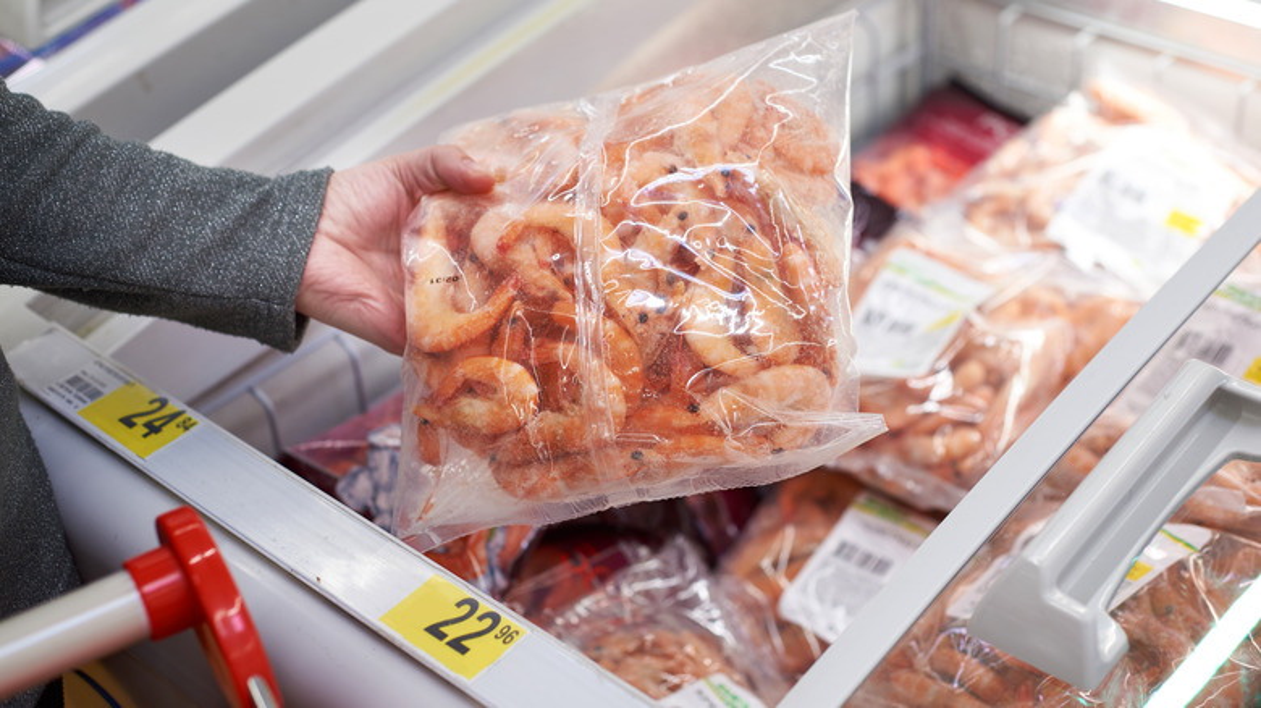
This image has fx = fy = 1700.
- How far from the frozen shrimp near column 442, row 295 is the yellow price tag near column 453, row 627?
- Close to 189 millimetres.
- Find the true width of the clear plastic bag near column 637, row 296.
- 259 millimetres, roughly.
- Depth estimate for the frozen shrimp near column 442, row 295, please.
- Approximately 930 millimetres.
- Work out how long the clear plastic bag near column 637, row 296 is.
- About 364 millimetres, I think.
